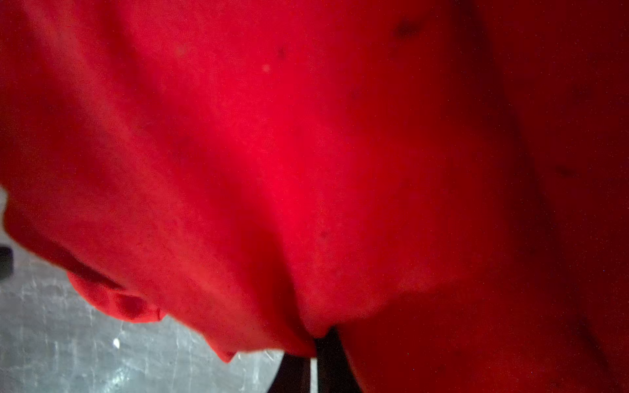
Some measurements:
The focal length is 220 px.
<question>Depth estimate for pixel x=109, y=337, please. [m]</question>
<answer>0.125 m</answer>
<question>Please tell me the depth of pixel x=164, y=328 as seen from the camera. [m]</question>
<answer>0.119 m</answer>
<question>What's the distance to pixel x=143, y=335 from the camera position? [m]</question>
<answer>0.122 m</answer>
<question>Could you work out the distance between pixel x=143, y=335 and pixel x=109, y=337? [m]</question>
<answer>0.023 m</answer>
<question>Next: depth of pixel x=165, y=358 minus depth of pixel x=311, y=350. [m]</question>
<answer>0.050 m</answer>
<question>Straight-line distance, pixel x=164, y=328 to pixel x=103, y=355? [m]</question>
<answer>0.044 m</answer>
